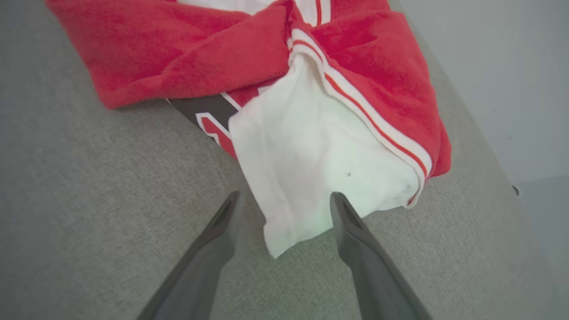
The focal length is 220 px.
The white sleeve located at (310, 169) appears at a camera distance of 119 millimetres.
The photo places the spot at pixel (202, 60) at a depth of 104 millimetres.
The distance from the camera to the spot at pixel (230, 112) comes out to 123 millimetres.
A straight line from the spot at pixel (186, 290) to the white sleeve located at (310, 169) would be 78 millimetres long.
The segment joining the spot at pixel (230, 112) and the spot at pixel (85, 58) has a length of 82 millimetres.
The z-distance from the camera to the spot at pixel (425, 262) is 181 millimetres.
Measured from the camera, the farther of the spot at pixel (186, 290) and the spot at pixel (85, 58) is the spot at pixel (85, 58).
The spot at pixel (294, 70) lies at roughly 113 millimetres from the camera.
